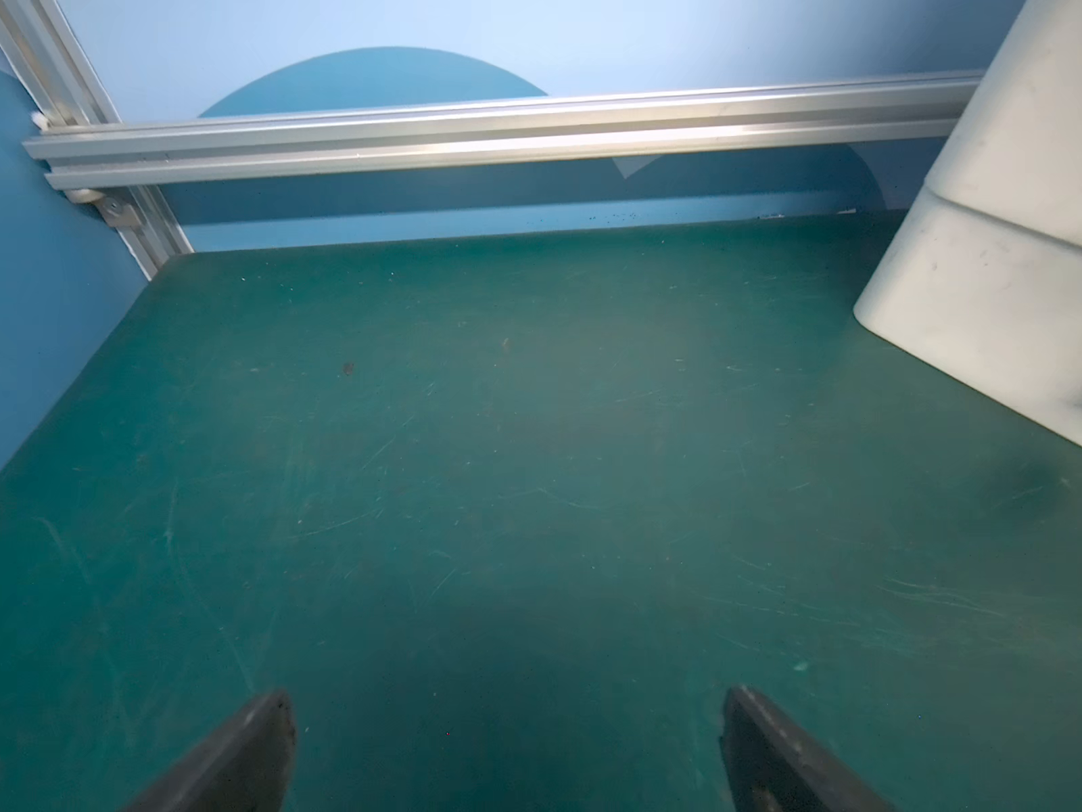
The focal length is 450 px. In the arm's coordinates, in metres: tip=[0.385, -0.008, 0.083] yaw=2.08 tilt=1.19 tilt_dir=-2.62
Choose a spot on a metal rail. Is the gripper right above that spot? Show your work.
Metal rail: pixel (102, 156)
Going straight down, the gripper lands at: (517, 757)
Offset right in the image ≈ -0.284 m
Offset up in the image ≈ 0.324 m
Image right, in the arm's axes = (cos(yaw), sin(yaw)) = (cos(2.08), sin(2.08)) = (-0.487, 0.873)
Image up, in the arm's axes = (-sin(yaw), cos(yaw)) = (-0.873, -0.487)
Move = offset right · image right + offset up · image up = -0.284 · (-0.487, 0.873) + 0.324 · (-0.873, -0.487) = (-0.145, -0.406) m
Goal = tip + move = (0.385, -0.008) + (-0.145, -0.406) = (0.240, -0.414) m
Distance to move = √((-0.145)² + (-0.406)²) = 0.431 m
Lined up (within 0.02 m)? 0.431 ≥ 0.02, so no
